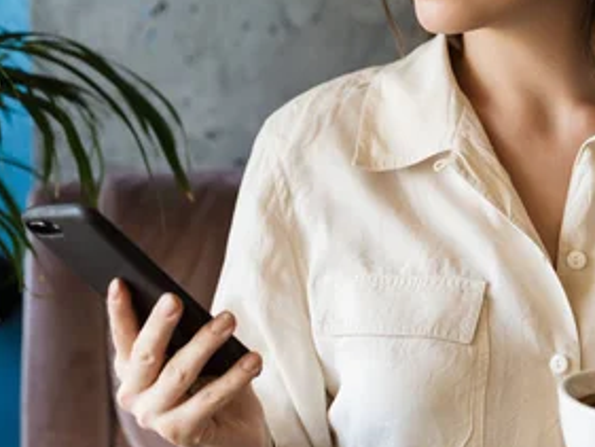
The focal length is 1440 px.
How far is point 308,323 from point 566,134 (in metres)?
0.32

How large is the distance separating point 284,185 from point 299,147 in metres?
0.04

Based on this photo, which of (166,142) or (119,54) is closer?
(166,142)

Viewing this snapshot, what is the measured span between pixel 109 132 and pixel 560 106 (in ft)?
2.33

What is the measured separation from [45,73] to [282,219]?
0.63 m

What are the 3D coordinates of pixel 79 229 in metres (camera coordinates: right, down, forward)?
(-0.16, 0.00, 1.02)

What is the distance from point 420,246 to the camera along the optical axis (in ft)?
4.39

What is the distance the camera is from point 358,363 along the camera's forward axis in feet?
4.33

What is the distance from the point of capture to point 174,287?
1060mm

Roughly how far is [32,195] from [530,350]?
2.42ft

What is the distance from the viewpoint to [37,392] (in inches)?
69.4

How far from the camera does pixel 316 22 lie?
1.88m

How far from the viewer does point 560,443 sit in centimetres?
129

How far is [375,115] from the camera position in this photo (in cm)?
142

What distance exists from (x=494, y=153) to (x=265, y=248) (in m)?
0.23

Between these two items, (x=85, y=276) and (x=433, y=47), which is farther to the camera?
(x=433, y=47)

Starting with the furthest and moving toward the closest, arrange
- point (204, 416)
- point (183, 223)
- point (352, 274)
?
point (183, 223) → point (352, 274) → point (204, 416)

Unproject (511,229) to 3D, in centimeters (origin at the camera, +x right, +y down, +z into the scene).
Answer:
(20, 1, 132)

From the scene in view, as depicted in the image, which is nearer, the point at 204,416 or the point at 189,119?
the point at 204,416

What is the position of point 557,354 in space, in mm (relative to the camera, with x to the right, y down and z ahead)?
(230, 116, 1279)

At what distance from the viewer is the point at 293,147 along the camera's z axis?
4.60 feet

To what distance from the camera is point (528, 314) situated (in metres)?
1.30

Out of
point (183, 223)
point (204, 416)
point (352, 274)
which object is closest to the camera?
point (204, 416)
